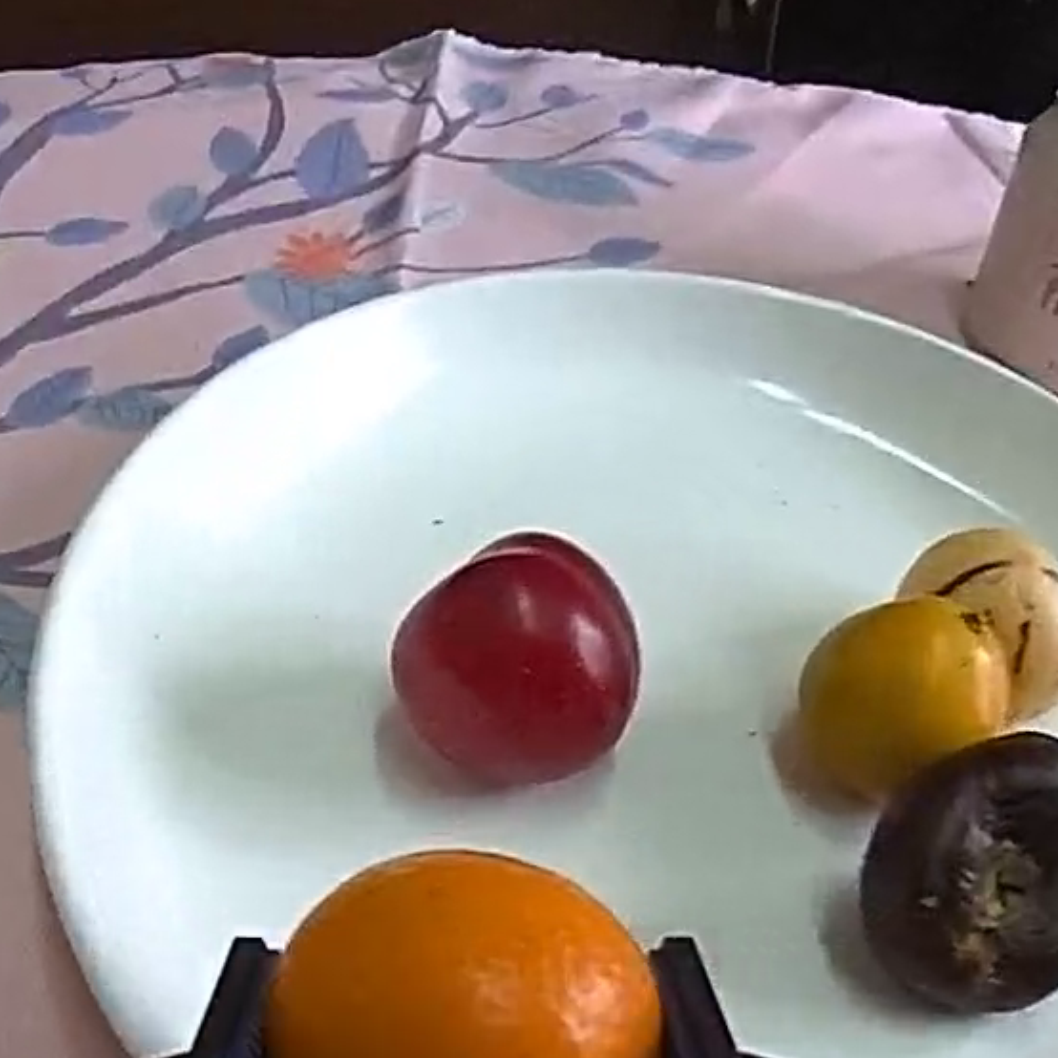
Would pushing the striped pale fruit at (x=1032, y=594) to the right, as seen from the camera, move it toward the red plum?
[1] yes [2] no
[2] no
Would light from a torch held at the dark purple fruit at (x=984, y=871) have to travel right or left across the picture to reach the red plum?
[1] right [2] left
[2] left
